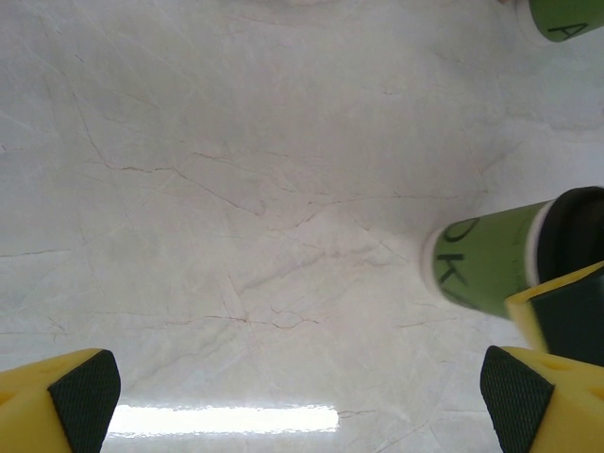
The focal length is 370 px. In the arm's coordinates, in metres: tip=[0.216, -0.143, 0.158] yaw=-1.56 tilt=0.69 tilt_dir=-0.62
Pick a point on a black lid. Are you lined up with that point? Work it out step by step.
Black lid: at (571, 238)
Going straight down, the gripper lands at: (195, 305)
Gap right in the picture ~ 0.159 m
Gap up in the picture ~ 0.036 m
Picture right, in the arm's axes = (cos(yaw), sin(yaw)) = (cos(-1.56), sin(-1.56)) = (0.011, -1.000)
Picture up, in the arm's axes = (-sin(yaw), cos(yaw)) = (1.000, 0.011)
Move = gap right * picture right + gap up * picture up = 0.159 * (0.011, -1.000) + 0.036 * (1.000, 0.011) = (0.038, -0.159) m
New position = tip + move = (0.216, -0.143) + (0.038, -0.159) = (0.254, -0.302) m
Distance to move = sqrt(0.038**2 + (-0.159)**2) = 0.163 m
Lined up (within 0.02 m)? 0.163 >= 0.02, so no
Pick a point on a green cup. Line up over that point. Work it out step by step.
Green cup: at (548, 21)
Going straight down, the gripper lands at: (195, 305)
Gap right in the picture ~ 0.303 m
Gap up in the picture ~ 0.240 m
Picture right, in the arm's axes = (cos(yaw), sin(yaw)) = (cos(-1.56), sin(-1.56)) = (0.011, -1.000)
Picture up, in the arm's axes = (-sin(yaw), cos(yaw)) = (1.000, 0.011)
Move = gap right * picture right + gap up * picture up = 0.303 * (0.011, -1.000) + 0.240 * (1.000, 0.011) = (0.243, -0.300) m
New position = tip + move = (0.216, -0.143) + (0.243, -0.300) = (0.459, -0.443) m
Distance to move = sqrt(0.243**2 + (-0.300)**2) = 0.386 m
Lined up before moving (within 0.02 m)? 0.386 >= 0.02, so no
